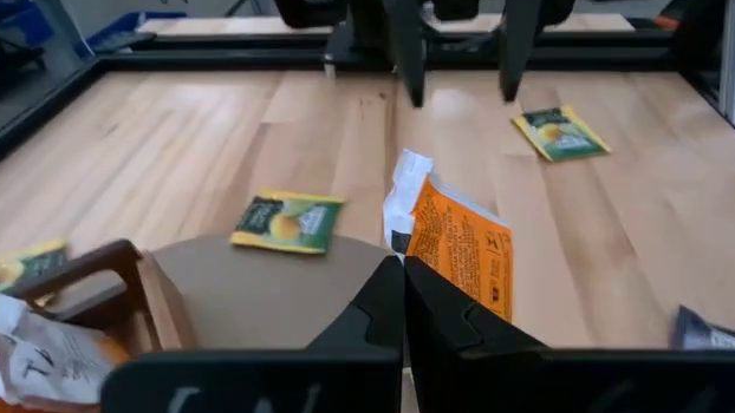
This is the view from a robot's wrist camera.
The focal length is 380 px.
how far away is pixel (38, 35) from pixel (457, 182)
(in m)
Estimated: 3.262 m.
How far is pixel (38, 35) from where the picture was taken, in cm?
Estimated at 247.3 cm.
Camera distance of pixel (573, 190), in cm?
31.9 cm or so.
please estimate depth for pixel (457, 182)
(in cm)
It's 33.2 cm away.
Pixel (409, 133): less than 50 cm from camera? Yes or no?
Yes.
